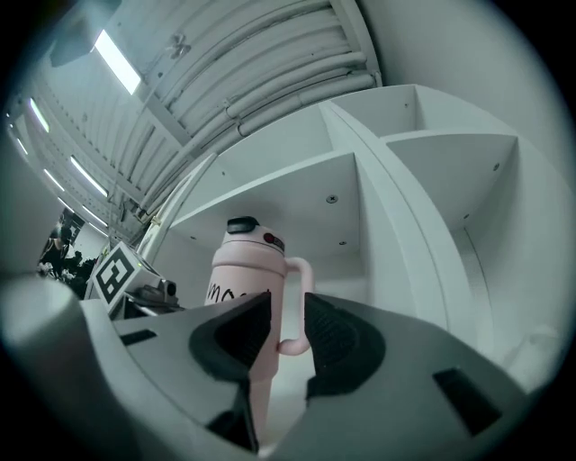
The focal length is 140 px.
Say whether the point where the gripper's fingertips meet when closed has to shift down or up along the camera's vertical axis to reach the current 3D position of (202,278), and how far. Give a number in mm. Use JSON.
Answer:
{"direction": "down", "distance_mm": 82}

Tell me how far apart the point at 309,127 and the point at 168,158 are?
2.08 meters

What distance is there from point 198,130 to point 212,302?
178.8 cm

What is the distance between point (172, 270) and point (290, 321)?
0.31 m

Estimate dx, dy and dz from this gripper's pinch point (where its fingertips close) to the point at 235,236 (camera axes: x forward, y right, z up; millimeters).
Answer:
(44, -54, 44)

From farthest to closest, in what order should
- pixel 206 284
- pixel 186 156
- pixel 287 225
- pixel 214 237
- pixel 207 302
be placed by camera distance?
pixel 186 156 → pixel 206 284 → pixel 214 237 → pixel 287 225 → pixel 207 302

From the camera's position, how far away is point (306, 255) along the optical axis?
1.040 feet

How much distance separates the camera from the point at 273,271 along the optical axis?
5.46 inches

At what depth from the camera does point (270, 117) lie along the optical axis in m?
0.82

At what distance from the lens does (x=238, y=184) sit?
0.53 meters

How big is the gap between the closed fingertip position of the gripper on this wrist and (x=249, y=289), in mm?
32

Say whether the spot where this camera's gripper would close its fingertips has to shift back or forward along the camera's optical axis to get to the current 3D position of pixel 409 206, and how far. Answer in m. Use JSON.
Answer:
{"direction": "back", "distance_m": 0.040}

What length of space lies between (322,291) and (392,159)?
0.28 metres

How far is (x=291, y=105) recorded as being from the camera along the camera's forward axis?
74.7 cm

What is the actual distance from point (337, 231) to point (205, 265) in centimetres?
34.7

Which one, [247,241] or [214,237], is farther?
[214,237]

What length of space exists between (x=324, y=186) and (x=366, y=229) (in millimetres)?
73

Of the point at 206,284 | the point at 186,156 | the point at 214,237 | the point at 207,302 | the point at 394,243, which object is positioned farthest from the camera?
the point at 186,156

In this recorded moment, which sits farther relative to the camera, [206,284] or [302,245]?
[206,284]

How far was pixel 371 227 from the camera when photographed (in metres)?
0.13

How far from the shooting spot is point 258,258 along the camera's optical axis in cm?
13.6

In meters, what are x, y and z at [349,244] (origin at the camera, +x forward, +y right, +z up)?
(0.263, 0.124, -0.032)

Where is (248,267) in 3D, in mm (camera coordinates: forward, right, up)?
(130, -40, -39)

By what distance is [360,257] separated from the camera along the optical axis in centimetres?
27.5

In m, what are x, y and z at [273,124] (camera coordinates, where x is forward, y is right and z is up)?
(0.343, -0.046, 0.305)

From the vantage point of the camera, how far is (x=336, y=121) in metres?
0.17
